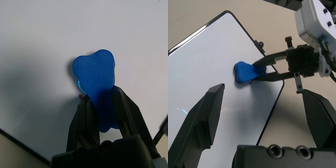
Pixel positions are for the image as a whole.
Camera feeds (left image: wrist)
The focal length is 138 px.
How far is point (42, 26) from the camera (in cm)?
15.9
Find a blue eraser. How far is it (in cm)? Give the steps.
Position in the image: (96, 78)
Edge pixels: (90, 54), (110, 127)
Apparent size = √((110 − 90)² + (127 − 54)²) = 76 px
True size ≈ 7.3 cm
Distance from the camera = focal length × true size / apparent size = 138 × 7.3 / 76 = 13.3 cm
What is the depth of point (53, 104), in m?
0.165
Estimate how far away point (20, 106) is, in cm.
16.9
